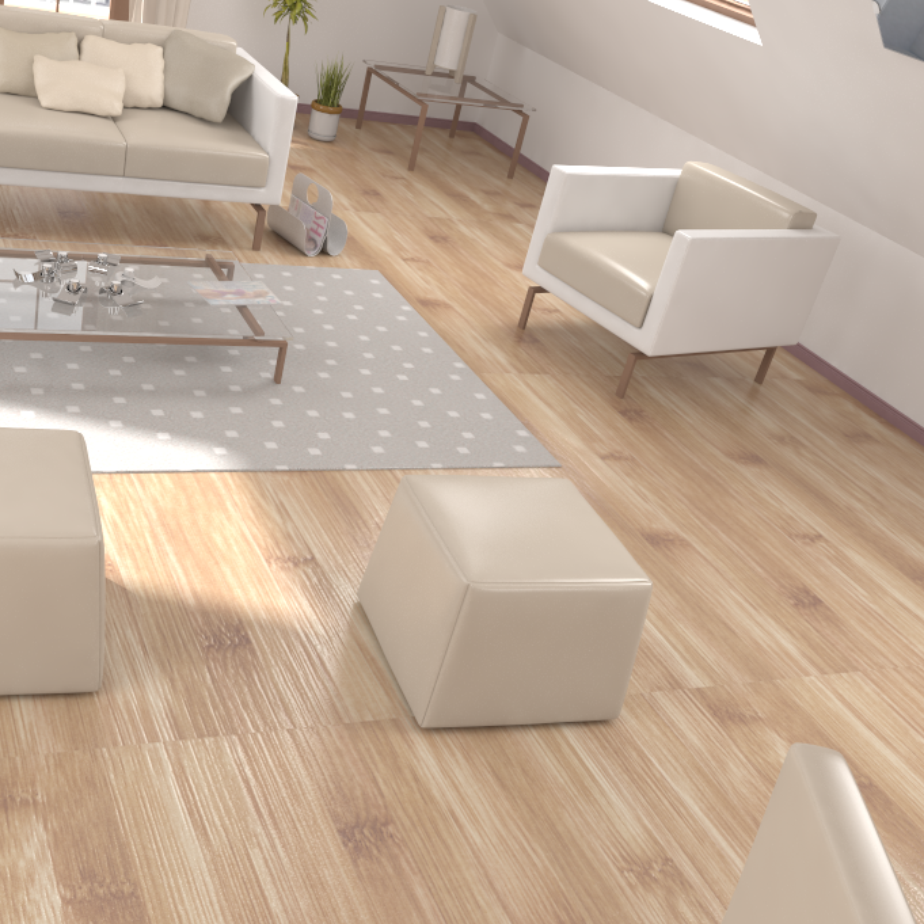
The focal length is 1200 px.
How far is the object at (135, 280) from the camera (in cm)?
392.2
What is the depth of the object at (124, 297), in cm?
378.4
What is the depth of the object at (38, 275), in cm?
380.1
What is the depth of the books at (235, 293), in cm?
402.7
